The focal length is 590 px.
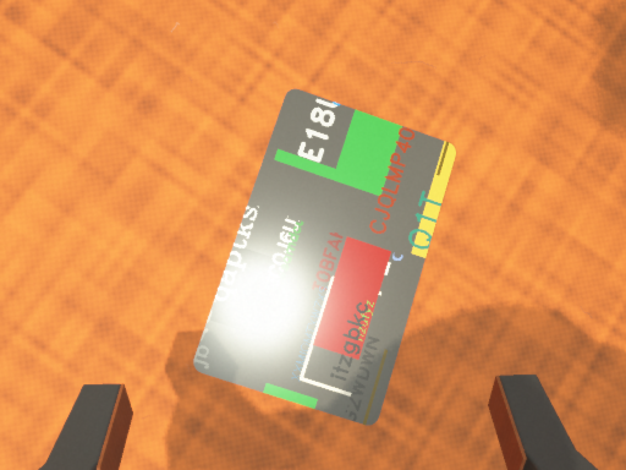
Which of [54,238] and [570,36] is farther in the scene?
[570,36]

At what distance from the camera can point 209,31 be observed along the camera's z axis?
176 millimetres

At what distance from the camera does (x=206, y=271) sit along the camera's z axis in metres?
0.167

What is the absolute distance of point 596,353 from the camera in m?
0.176

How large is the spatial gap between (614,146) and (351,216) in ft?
0.285

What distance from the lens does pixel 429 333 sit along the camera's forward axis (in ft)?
0.563

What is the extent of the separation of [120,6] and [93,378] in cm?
10.6

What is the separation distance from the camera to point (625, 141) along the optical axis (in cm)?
18.6

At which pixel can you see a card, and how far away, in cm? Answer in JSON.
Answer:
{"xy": [327, 258], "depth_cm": 17.0}

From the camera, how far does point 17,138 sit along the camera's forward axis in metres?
0.166

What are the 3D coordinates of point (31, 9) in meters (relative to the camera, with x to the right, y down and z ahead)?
(-0.081, -0.065, 0.171)

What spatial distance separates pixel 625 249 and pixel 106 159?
0.513ft

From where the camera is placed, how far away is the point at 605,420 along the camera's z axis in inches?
6.85

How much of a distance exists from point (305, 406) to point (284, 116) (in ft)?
0.273

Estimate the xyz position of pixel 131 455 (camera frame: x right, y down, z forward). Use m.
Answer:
(-0.049, 0.059, 0.159)

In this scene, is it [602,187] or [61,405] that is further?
[602,187]

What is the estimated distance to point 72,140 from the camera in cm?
16.8
